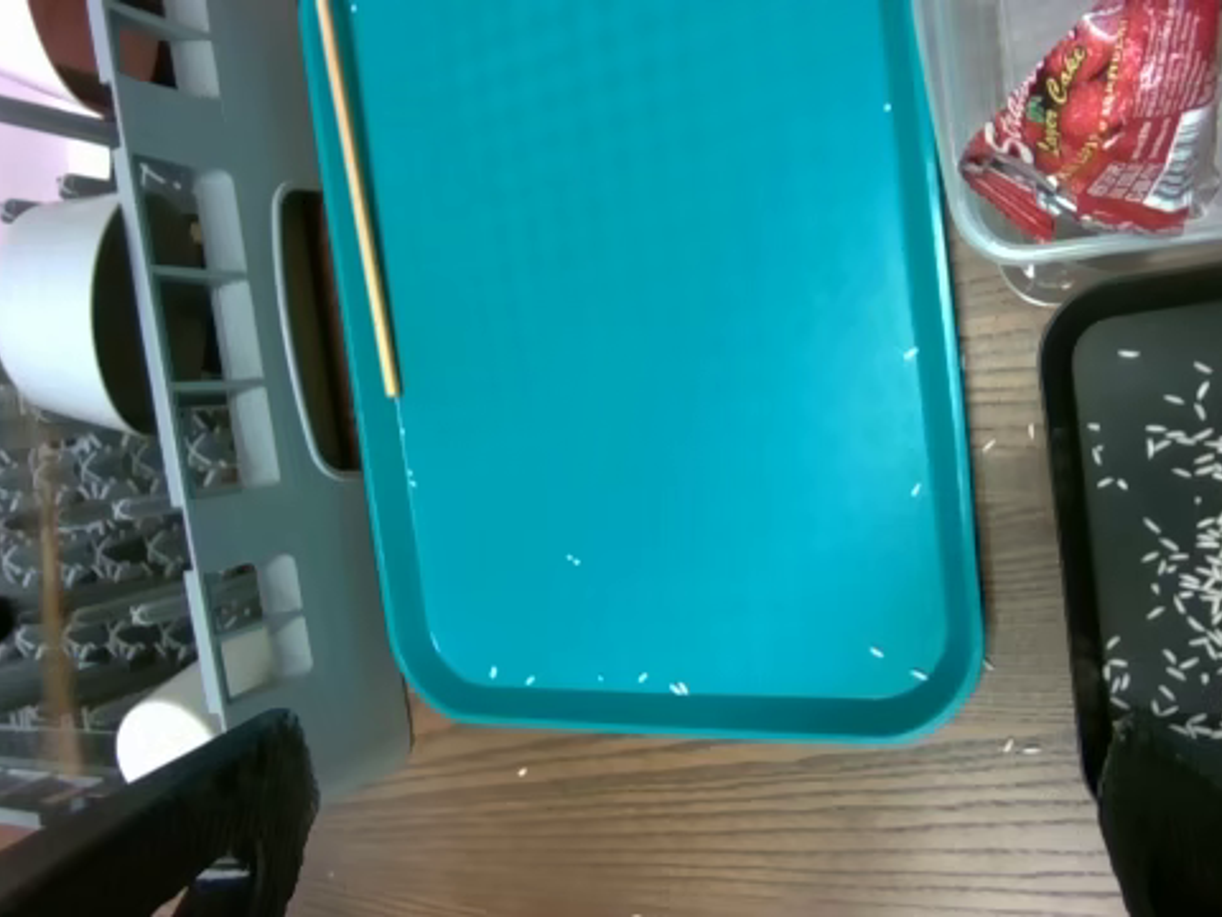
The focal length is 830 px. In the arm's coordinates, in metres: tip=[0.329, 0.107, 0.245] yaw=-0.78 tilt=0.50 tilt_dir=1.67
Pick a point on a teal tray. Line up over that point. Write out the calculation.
Teal tray: at (668, 459)
Spot straight below the gripper: (951, 479)
Offset right in the image ≈ -0.124 m
Offset up in the image ≈ -0.001 m
Image right, in the arm's axes = (cos(yaw), sin(yaw)) = (cos(-0.78), sin(-0.78)) = (0.711, -0.703)
Image up, in the arm's axes = (-sin(yaw), cos(yaw)) = (0.703, 0.711)
Move = offset right × image right + offset up × image up = -0.124 × (0.711, -0.703) + (-0.001) × (0.703, 0.711) = (-0.089, 0.086) m
New position = tip + move = (0.329, 0.107) + (-0.089, 0.086) = (0.240, 0.193) m
Distance to move = √((-0.089)² + 0.086²) = 0.124 m
Lined up to begin with (within 0.02 m)? 0.124 ≥ 0.02, so no
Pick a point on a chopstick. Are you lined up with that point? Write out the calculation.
Chopstick: at (390, 370)
Spot straight below the gripper: (951, 479)
Offset right in the image ≈ -0.283 m
Offset up in the image ≈ 0.037 m
Image right, in the arm's axes = (cos(yaw), sin(yaw)) = (cos(-0.78), sin(-0.78)) = (0.711, -0.703)
Image up, in the arm's axes = (-sin(yaw), cos(yaw)) = (0.703, 0.711)
Move = offset right × image right + offset up × image up = -0.283 × (0.711, -0.703) + 0.037 × (0.703, 0.711) = (-0.175, 0.225) m
New position = tip + move = (0.329, 0.107) + (-0.175, 0.225) = (0.154, 0.332) m
Distance to move = √((-0.175)² + 0.225²) = 0.285 m
Lined up (within 0.02 m)? 0.285 ≥ 0.02, so no
